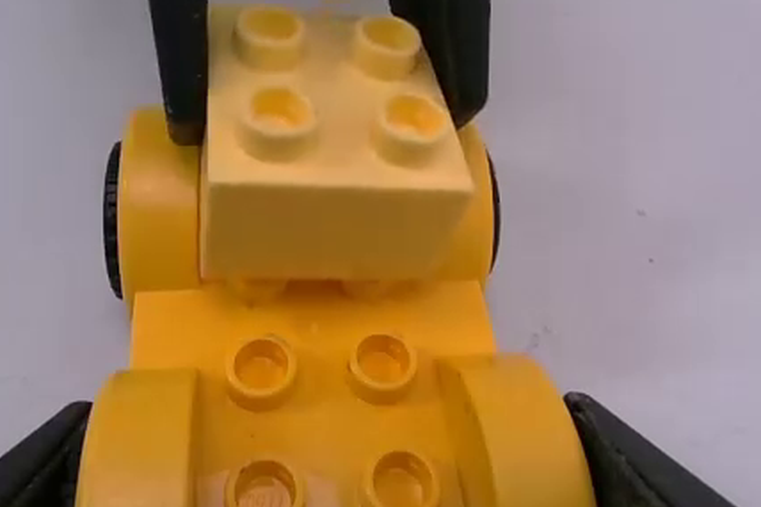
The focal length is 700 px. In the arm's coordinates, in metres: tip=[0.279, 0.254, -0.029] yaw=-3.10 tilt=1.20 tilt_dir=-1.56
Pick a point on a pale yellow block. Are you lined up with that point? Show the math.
Pale yellow block: at (331, 166)
Going straight down, the gripper lands at: (329, 438)
Offset right in the picture ≈ -0.002 m
Offset up in the picture ≈ 0.020 m
Picture right, in the arm's axes = (cos(yaw), sin(yaw)) = (cos(-3.10), sin(-3.10)) = (-0.999, -0.042)
Picture up, in the arm's axes = (-sin(yaw), cos(yaw)) = (0.042, -0.999)
Move = offset right × picture right + offset up × picture up = -0.002 × (-0.999, -0.042) + 0.020 × (0.042, -0.999) = (0.003, -0.020) m
Goal = tip + move = (0.279, 0.254) + (0.003, -0.020) = (0.282, 0.234) m
Distance to move = √(0.003² + (-0.020)²) = 0.02022 m
Lined up (within 0.02 m)? 0.02022 ≥ 0.02, so no
